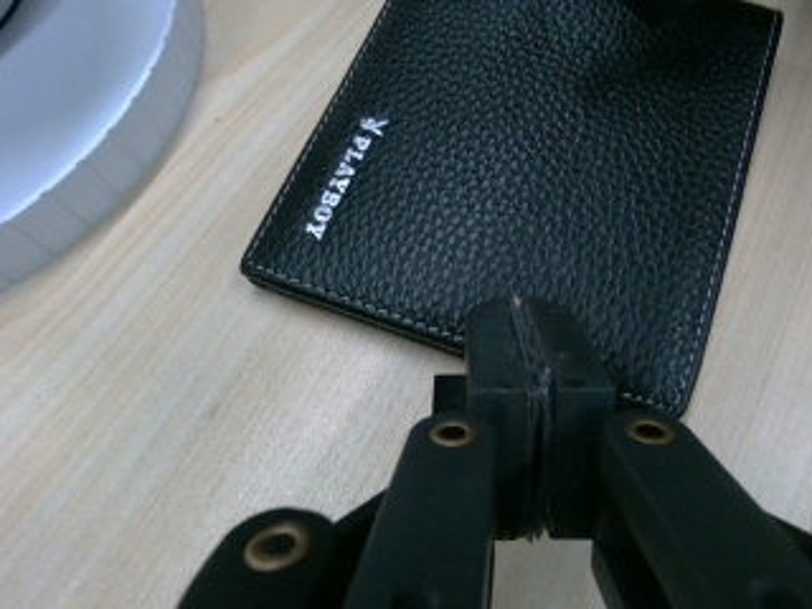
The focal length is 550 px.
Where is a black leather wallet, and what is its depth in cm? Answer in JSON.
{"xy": [521, 166], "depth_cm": 12.8}
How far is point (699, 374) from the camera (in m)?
0.113
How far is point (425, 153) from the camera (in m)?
0.129
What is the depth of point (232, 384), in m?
0.118
